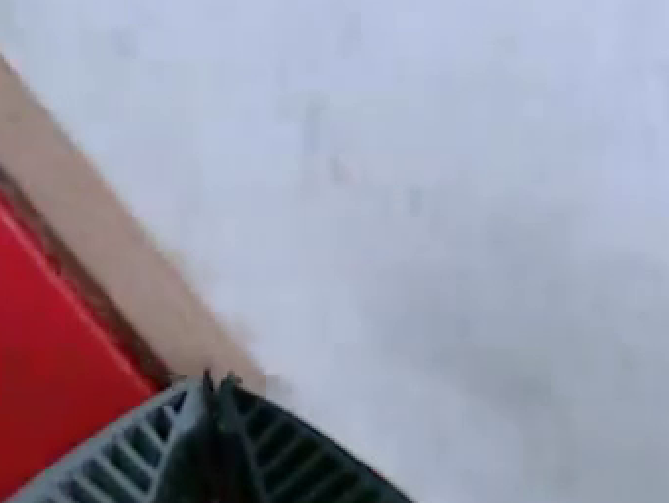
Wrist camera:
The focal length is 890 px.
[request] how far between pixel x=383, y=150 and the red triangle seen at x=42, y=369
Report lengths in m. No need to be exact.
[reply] Straight line: 0.06 metres.
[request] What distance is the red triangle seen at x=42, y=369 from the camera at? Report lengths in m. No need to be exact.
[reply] Approximately 0.12 metres.
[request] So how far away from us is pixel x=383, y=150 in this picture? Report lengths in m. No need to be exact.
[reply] Roughly 0.13 metres from the viewpoint.
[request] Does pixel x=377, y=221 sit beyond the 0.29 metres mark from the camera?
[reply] nope
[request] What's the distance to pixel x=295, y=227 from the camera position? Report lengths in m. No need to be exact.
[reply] 0.13 metres.
